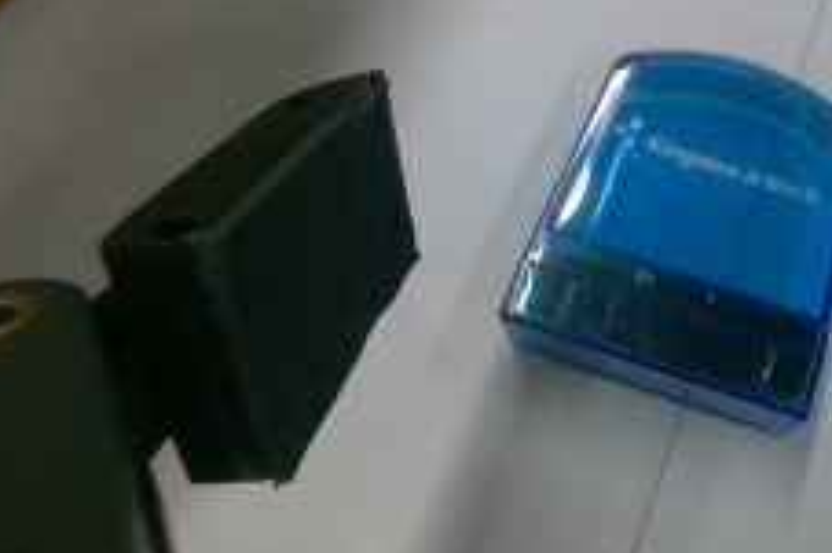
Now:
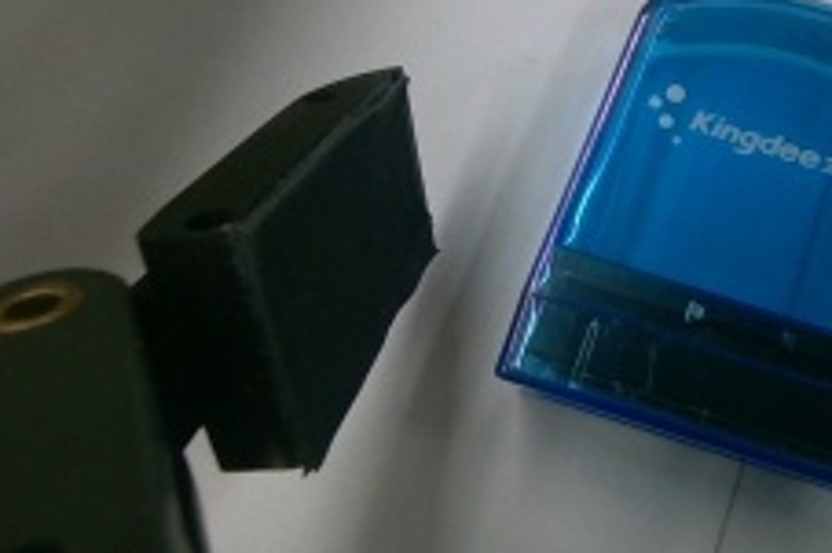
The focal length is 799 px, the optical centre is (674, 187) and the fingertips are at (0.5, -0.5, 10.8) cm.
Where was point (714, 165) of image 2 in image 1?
[664, 175]
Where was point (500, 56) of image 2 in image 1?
[505, 101]
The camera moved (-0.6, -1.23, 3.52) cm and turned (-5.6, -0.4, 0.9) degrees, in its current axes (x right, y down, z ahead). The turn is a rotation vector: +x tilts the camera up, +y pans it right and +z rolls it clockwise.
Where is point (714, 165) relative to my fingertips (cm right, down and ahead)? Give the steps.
Match in image 1: (664, 175)
Lens distortion: small
Without the rotation = (664, 175) rotated by (5.6, 0.4, -0.9) degrees = (669, 97)
Shift in y = 97 - 165 = -68 px
Pixels from centre = 97 - 187 = -90 px
Depth = (focal length · move down - pixels from centre · move ahead) / shift = (799 · (-1.23) - (-90) · 3.52) / (-68) = (-982.77 - (-316.8)) / (-68) = -665.97 / (-68) = 9.8 cm
Right of the camera = (x - centre x) · depth / focal length = (714 - 674) · 9.8 / 799 = 0.5 cm
Down from the camera = (y - centre y) · depth / focal length = (165 - 187) · 9.8 / 799 = -0.3 cm
Offset = (right, down, depth) - fingertips = (0.5, -0.3, 9.8) - (0.5, -0.5, 10.8) = (0.0, 0.2, -1.0) cm
Would the fingertips close on that exact spot? yes
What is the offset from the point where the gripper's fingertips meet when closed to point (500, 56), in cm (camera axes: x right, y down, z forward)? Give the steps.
Match in image 1: (505, 101)
Lens distortion: small
Without the rotation = (505, 101) rotated by (5.6, 0.4, -0.9) degrees = (506, 24)
Shift in y = 24 - 56 = -32 px
Pixels from centre = 24 - 187 = -163 px
Depth = (focal length · move down - pixels from centre · move ahead) / shift = (799 · (-1.23) - (-163) · 3.52) / (-32) = (-982.77 - (-573.76)) / (-32) = -409.01 / (-32) = 12.8 cm
Right of the camera = (x - centre x) · depth / focal length = (500 - 674) · 12.8 / 799 = -2.8 cm
Down from the camera = (y - centre y) · depth / focal length = (56 - 187) · 12.8 / 799 = -2.1 cm
Offset = (right, down, depth) - fingertips = (-2.8, -2.1, 12.8) - (0.5, -0.5, 10.8) = (-3.3, -1.6, 2.0) cm
Would the fingertips close on that exact spot? no
